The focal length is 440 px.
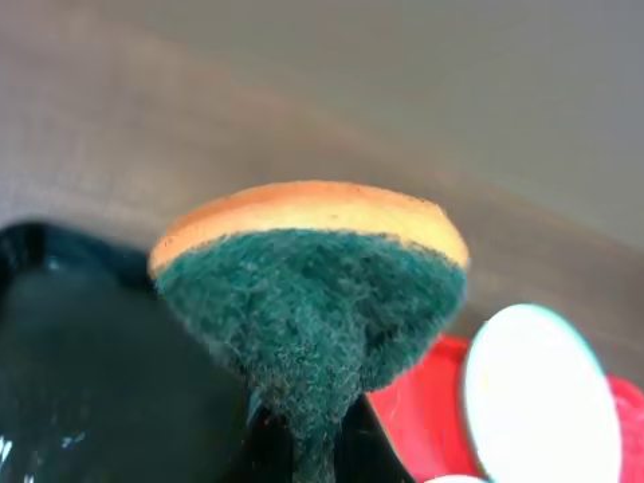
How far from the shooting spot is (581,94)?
435mm

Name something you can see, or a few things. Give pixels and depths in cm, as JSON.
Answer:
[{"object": "sponge", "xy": [310, 289], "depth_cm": 7.3}, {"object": "red tray", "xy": [417, 403], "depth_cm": 35.5}]

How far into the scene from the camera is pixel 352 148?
1.543 feet

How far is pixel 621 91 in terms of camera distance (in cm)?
43.0

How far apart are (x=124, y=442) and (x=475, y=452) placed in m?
0.26

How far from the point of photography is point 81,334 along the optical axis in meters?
0.27

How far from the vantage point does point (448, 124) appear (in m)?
0.48

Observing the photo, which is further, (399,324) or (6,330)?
(6,330)

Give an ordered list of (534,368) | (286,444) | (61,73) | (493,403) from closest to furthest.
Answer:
1. (286,444)
2. (61,73)
3. (493,403)
4. (534,368)

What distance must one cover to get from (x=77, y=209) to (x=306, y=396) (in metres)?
0.29

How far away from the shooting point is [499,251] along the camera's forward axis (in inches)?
19.94

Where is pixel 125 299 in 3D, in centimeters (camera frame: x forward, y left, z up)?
(28.6, 13.0, -3.9)

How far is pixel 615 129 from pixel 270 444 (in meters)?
0.55

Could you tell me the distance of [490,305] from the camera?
455mm

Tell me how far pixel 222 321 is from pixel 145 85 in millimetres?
368

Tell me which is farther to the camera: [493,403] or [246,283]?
[493,403]

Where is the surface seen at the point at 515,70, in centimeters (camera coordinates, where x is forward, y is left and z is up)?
(41.5, -18.5, 16.3)

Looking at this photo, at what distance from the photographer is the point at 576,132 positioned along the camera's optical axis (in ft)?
1.57
